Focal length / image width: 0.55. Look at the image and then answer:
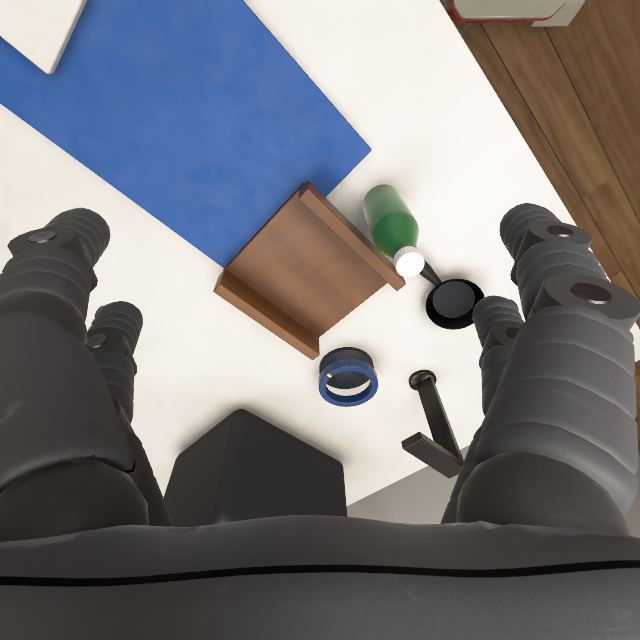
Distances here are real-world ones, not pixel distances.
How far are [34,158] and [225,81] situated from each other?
298mm

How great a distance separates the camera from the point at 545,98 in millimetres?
1183

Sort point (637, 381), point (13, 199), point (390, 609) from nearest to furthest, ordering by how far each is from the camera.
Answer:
point (390, 609) → point (13, 199) → point (637, 381)

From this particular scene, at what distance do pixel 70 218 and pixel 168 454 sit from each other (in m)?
0.982

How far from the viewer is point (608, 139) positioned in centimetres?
126.3

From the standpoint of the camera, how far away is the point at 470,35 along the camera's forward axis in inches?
42.52

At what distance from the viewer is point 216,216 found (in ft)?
1.857

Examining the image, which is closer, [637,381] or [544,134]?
[544,134]

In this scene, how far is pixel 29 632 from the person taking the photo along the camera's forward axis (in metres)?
0.027

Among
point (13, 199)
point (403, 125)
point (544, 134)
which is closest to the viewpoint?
point (403, 125)

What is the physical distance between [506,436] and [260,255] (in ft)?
1.874

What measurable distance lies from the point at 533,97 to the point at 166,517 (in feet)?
4.999

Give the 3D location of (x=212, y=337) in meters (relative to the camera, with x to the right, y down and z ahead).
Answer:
(-0.212, 0.035, 0.720)

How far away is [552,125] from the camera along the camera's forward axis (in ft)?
4.041

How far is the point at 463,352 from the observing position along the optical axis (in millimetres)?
762

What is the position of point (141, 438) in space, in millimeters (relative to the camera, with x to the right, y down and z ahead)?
(-446, 296, 910)

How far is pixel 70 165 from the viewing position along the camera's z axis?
0.521 m

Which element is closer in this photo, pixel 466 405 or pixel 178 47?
pixel 178 47

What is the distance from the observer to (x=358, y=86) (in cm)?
47.3

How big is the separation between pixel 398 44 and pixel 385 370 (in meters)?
0.564

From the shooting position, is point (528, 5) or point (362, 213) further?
point (528, 5)

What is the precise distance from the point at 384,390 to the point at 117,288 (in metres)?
0.579

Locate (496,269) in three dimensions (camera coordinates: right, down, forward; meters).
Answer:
(0.312, -0.089, 0.643)
